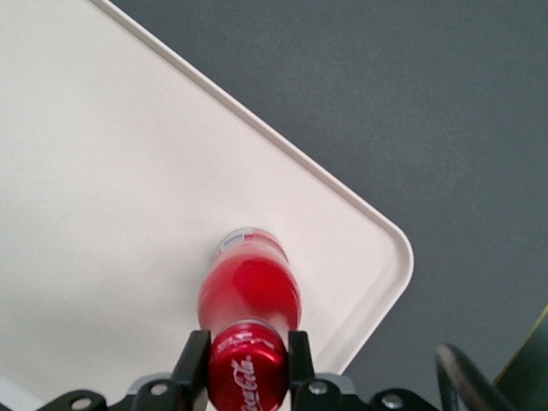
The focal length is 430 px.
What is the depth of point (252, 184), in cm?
30.5
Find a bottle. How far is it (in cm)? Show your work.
Pixel: (249, 296)
Opposite edges: (200, 324), (297, 324)
Apparent size = 297 − 200 = 97 px
Real size ≈ 4.2 cm
Distance = focal length × real size ÷ apparent size = 430 × 4.2 ÷ 97 = 18.6 cm
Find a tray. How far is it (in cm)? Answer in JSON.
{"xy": [83, 168], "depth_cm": 29.1}
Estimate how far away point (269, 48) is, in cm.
30.4
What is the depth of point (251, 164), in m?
0.305
